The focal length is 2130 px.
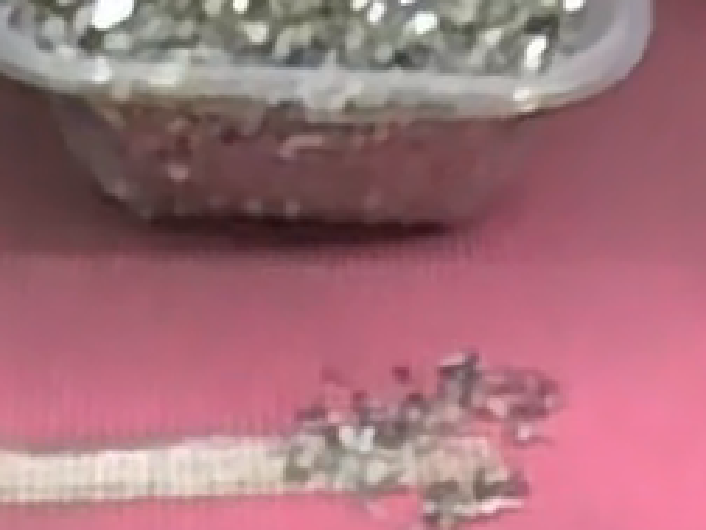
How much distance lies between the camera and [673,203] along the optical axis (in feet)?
1.879

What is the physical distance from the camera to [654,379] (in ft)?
1.758

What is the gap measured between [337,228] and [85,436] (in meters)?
0.092

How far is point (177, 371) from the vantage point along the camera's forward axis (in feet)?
1.769

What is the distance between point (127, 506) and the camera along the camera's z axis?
0.509 meters

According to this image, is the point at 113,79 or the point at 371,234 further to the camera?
the point at 371,234

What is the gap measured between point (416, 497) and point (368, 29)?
0.116 metres

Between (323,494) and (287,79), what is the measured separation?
3.96 inches

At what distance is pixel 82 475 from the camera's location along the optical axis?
515mm

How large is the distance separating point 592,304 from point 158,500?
0.125 m

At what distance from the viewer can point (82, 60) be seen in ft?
1.709

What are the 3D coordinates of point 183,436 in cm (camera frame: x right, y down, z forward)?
(-4.2, 4.2, 52.4)

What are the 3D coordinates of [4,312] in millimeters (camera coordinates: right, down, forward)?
(-90, 12, 551)

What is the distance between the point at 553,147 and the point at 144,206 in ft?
0.372

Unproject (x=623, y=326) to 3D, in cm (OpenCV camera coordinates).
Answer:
(6.9, 1.6, 54.7)

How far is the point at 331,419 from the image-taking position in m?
0.526

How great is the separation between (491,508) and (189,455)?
0.244 ft

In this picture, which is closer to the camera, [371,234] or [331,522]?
[331,522]

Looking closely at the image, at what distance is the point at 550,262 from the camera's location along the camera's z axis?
1.843ft

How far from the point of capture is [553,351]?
54.2 centimetres
